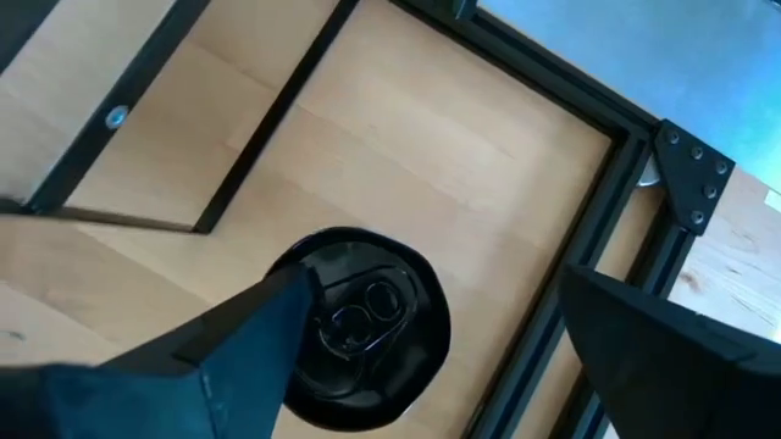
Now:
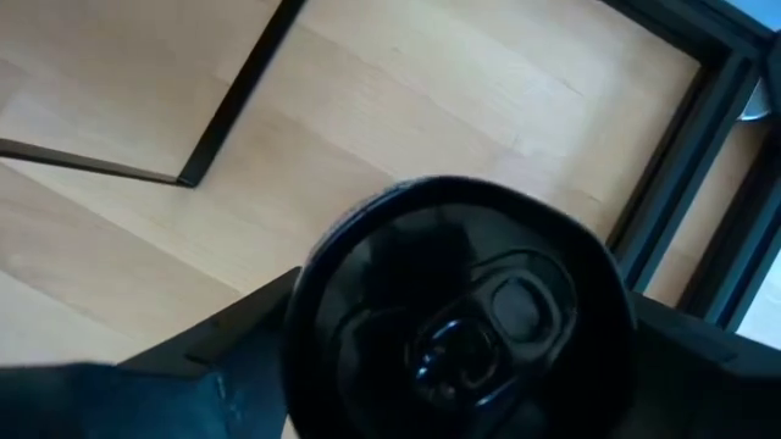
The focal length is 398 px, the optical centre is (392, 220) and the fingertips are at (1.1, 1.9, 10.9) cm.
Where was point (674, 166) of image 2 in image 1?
[591, 219]
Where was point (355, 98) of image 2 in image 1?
[341, 163]
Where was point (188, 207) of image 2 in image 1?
[202, 251]
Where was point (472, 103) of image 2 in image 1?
[434, 168]
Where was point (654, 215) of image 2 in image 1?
[577, 259]
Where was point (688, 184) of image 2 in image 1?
[602, 234]
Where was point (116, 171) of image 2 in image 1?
[147, 225]
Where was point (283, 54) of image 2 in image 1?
[284, 128]
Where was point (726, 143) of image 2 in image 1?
[629, 203]
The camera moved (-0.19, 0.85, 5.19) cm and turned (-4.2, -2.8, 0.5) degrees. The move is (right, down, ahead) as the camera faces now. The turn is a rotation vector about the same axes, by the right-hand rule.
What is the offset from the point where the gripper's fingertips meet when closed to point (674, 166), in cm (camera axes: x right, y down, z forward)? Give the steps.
In image 1: (591, 219)
Lens distortion: small
With the camera's turn undone = (591, 219) rotated by (4.2, 2.8, -0.5) degrees = (616, 187)
Shift in x = 616 - 674 = -58 px
Pixels from centre = 616 - 392 = 224 px
Depth = (focal length * move right - pixels from centre * move ahead) / shift = (398 * (-0.19) - 224 * 5.19) / (-58) = (-75.62 - 1162.56) / (-58) = -1238.18 / (-58) = 21.3 cm
Right of the camera: about 15.3 cm
Down from the camera: about -3.0 cm
Offset = (right, down, depth) - fingertips = (15.3, -3.0, 21.3) - (1.1, 1.9, 10.9) = (14.2, -4.9, 10.4) cm
Between the fingers? no
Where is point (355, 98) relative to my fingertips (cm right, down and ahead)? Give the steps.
In image 1: (341, 163)
Lens distortion: small
With the camera's turn undone = (341, 163) rotated by (4.2, 2.8, -0.5) degrees = (360, 134)
Shift in y = 134 - 98 = 36 px
Pixels from centre = 134 - 220 = -86 px
Depth = (focal length * move down - pixels from centre * move ahead) / shift = (398 * 0.85 - (-86) * 5.19) / 36 = (338.3 - (-446.34)) / 36 = 784.64 / 36 = 21.8 cm
Right of the camera = (x - centre x) * depth / focal length = (355 - 392) * 21.8 / 398 = -2.0 cm
Down from the camera = (y - centre y) * depth / focal length = (98 - 220) * 21.8 / 398 = -6.7 cm
Offset = (right, down, depth) - fingertips = (-2.0, -6.7, 21.8) - (1.1, 1.9, 10.9) = (-3.1, -8.6, 10.9) cm
Between the fingers? no
